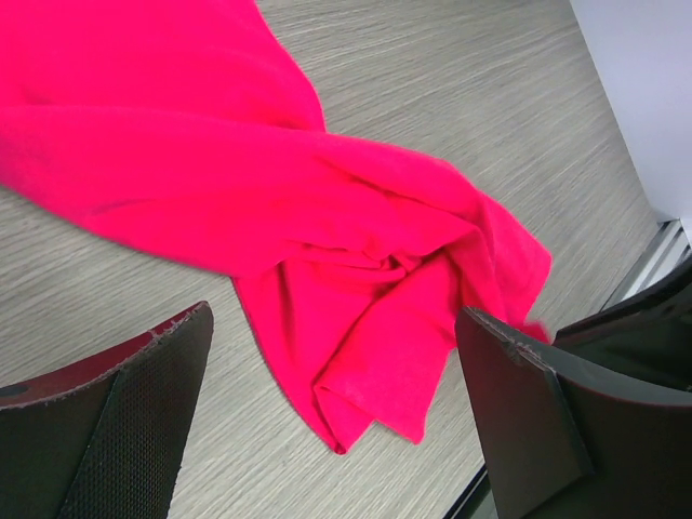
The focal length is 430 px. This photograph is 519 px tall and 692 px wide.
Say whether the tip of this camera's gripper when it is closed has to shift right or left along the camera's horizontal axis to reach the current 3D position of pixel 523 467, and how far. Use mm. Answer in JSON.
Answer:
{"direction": "right", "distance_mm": 44}

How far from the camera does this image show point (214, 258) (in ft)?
0.772

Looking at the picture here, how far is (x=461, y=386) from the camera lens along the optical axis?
33.7 centimetres

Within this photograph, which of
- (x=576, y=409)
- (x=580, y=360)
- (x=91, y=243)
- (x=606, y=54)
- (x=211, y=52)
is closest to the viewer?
(x=576, y=409)

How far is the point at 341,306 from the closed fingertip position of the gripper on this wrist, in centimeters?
12.8

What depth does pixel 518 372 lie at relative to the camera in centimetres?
9.9

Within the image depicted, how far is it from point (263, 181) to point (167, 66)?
0.084m

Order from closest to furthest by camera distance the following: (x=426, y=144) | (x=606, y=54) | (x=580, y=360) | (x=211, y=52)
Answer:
(x=580, y=360) → (x=211, y=52) → (x=426, y=144) → (x=606, y=54)

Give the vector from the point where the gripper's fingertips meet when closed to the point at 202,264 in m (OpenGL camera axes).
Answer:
(-0.077, 0.017, -0.085)

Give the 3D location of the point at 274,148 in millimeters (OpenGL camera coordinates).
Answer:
(-40, 62, -234)

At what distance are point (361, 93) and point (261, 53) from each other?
0.285 feet

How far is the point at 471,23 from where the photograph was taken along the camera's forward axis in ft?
1.357

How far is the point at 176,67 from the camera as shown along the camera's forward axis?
0.240 meters

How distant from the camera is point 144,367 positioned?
95 mm

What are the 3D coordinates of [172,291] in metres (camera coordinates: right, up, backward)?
(-0.096, -0.016, -0.232)

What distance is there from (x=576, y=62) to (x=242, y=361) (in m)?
0.535

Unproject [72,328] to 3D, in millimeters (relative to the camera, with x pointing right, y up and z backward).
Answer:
(-133, -32, -204)

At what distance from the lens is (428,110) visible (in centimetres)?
36.2

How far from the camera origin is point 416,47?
0.366m

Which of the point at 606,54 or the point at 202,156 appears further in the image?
the point at 606,54

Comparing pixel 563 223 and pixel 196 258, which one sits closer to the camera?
pixel 196 258

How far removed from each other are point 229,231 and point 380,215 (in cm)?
9.9

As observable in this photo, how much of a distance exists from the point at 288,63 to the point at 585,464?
0.897 ft

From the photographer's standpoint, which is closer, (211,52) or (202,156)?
(202,156)

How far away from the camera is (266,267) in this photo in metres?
0.249

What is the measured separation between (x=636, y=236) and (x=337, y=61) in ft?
1.482

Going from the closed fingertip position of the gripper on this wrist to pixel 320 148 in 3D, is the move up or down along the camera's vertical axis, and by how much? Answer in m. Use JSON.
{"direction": "up", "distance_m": 0.084}
